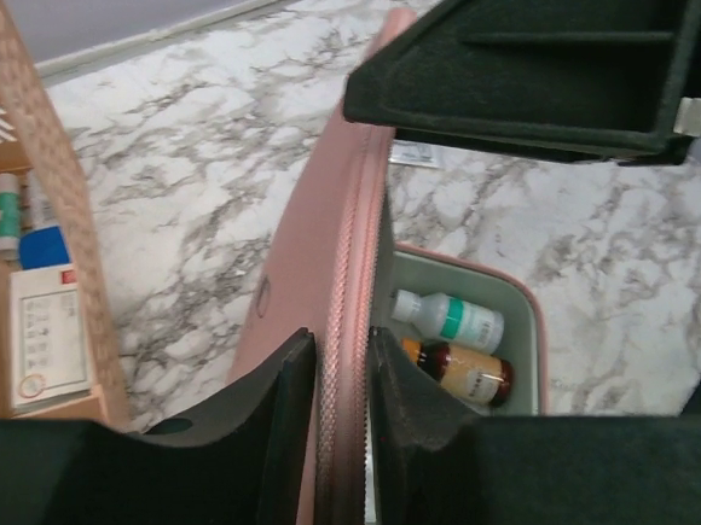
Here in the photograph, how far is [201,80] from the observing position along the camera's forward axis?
57.3 cm

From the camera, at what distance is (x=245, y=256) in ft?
1.54

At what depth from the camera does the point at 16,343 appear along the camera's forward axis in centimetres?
35.2

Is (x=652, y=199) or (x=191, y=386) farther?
(x=652, y=199)

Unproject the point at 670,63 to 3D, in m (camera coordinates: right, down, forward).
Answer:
(0.070, -0.044, 0.102)

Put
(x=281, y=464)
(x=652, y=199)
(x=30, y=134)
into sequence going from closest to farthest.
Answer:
1. (x=281, y=464)
2. (x=30, y=134)
3. (x=652, y=199)

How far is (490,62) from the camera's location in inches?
4.77

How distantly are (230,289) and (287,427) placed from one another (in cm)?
37.8

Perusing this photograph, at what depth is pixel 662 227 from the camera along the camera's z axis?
0.61 metres

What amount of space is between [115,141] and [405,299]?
1.139ft

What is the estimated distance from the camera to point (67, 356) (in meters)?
0.35

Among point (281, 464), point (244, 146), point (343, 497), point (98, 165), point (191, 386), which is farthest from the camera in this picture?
point (244, 146)

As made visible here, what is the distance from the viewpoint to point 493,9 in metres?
0.12

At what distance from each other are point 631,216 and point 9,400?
2.272 feet

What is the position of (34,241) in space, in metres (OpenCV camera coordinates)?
(-0.270, -0.017, 0.409)

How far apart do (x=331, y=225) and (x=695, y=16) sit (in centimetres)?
10.1

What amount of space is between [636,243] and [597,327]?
0.15m

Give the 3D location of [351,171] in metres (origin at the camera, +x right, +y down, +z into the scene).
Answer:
(0.000, -0.028, 0.147)

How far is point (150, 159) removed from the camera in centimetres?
50.5

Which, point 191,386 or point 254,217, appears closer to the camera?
point 191,386

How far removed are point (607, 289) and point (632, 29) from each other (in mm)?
491

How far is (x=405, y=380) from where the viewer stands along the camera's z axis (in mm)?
97

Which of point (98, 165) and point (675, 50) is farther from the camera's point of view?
point (98, 165)
